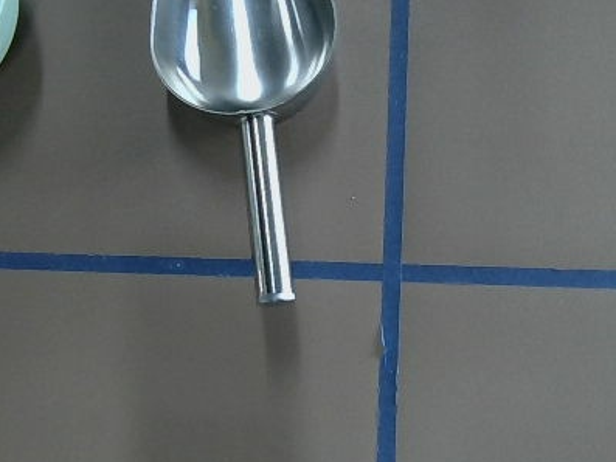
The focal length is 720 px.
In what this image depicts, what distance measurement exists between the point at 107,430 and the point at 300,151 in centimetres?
18.9

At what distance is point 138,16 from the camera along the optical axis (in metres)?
0.415

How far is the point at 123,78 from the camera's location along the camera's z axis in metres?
0.413

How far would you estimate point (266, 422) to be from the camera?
39.0cm

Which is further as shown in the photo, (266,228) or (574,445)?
(574,445)

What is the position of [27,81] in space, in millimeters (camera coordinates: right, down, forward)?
(-163, -87, 416)

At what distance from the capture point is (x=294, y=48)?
1.250 ft

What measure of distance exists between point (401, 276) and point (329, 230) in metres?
0.047

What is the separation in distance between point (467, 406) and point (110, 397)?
196 millimetres

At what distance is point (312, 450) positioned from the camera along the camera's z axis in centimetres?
38.7

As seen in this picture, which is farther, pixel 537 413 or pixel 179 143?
pixel 179 143

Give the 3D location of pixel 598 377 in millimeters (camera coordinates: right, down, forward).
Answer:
(154, 78, 381)

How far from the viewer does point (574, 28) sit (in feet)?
1.305

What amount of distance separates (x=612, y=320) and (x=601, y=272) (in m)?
0.026

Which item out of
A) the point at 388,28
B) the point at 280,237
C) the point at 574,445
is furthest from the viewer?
the point at 388,28

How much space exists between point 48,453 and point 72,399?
0.107 ft

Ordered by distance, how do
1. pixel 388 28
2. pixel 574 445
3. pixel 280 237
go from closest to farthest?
pixel 280 237 → pixel 574 445 → pixel 388 28

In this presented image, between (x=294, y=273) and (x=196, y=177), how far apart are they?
7.8 cm

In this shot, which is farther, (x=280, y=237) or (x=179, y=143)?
(x=179, y=143)

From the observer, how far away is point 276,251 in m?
0.344

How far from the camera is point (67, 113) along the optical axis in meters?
0.413

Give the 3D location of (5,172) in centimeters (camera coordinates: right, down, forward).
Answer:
(-17.5, -3.4, 41.3)

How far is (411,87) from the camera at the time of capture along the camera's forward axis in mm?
401
